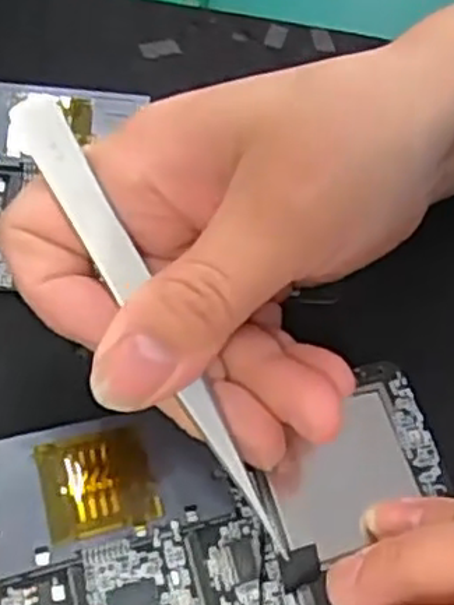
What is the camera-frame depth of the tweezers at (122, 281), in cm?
19.8
